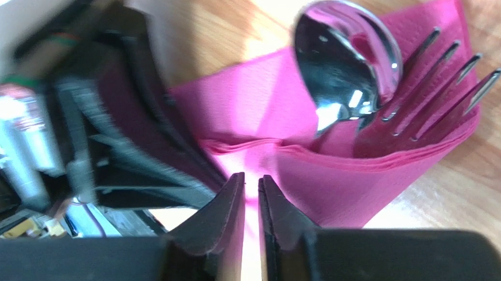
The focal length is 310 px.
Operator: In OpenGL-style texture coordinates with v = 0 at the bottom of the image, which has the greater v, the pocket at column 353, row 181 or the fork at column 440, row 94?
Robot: The fork
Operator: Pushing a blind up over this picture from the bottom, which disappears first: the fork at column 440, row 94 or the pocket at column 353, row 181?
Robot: The pocket
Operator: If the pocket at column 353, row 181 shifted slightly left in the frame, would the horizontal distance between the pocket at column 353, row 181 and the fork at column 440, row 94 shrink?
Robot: No
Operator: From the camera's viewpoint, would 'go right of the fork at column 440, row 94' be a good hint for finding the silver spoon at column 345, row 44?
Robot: No
